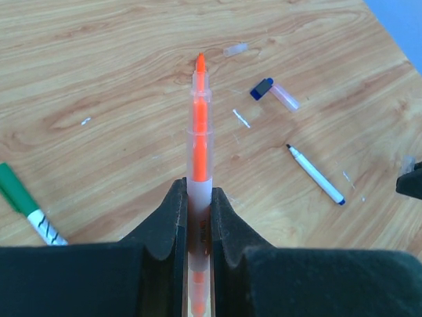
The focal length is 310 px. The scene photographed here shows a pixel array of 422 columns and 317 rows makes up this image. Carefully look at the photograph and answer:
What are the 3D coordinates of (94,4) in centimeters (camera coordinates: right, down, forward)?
(-11.9, -15.8, 30.4)

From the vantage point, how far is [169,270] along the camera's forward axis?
7.3 centimetres

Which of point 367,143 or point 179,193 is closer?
point 179,193

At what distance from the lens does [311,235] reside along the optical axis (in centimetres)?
30.9

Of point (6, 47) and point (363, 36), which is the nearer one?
point (6, 47)

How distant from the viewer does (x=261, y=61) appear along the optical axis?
37.2 cm

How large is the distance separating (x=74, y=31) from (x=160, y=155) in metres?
0.146

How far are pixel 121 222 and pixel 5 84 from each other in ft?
0.482

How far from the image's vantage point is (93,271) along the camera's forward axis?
35 mm

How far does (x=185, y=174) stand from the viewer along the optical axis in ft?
0.911

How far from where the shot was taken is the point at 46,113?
246 millimetres

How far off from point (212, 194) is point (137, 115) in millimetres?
175

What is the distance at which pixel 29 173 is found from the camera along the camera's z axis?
0.741 ft

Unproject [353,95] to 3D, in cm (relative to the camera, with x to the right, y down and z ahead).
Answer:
(19.5, -8.6, 42.1)

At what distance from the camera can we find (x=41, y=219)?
0.690 ft

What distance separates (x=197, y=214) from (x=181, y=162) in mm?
165

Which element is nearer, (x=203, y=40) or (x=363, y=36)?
(x=203, y=40)

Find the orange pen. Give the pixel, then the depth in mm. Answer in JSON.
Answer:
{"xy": [199, 119], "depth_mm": 102}
